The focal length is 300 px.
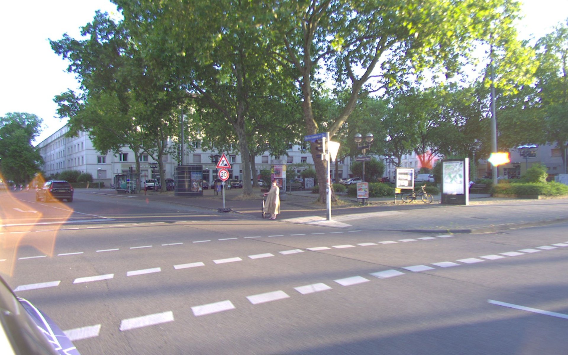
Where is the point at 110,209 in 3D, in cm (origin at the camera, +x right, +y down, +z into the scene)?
(-1043, 201, 1824)

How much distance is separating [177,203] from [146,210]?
452 centimetres

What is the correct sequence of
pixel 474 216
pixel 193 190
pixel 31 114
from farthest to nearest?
pixel 31 114, pixel 193 190, pixel 474 216

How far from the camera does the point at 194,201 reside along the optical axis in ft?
76.0

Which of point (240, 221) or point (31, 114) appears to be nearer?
point (240, 221)

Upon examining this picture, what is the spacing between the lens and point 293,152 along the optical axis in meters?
71.1

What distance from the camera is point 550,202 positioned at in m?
16.5

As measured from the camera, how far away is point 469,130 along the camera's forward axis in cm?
5737

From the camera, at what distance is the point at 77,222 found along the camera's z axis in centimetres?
1175

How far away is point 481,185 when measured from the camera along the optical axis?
24445mm

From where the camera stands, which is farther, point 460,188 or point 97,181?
point 97,181

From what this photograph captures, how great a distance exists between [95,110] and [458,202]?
92.2 ft

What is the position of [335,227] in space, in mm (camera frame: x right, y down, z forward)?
(1953, 1727, 10381)

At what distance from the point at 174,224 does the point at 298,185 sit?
2162cm

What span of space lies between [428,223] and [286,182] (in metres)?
11.5

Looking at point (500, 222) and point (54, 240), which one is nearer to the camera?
point (54, 240)

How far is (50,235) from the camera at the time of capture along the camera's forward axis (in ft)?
28.4

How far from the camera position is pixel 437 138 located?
5336 cm

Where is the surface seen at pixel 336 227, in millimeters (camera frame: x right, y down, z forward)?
(1989, 1740, 10273)

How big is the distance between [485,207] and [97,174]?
68.0 meters

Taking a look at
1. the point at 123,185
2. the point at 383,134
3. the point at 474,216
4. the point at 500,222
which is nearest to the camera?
the point at 500,222

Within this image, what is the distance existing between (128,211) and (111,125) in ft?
57.2

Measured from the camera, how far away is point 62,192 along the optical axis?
925 inches
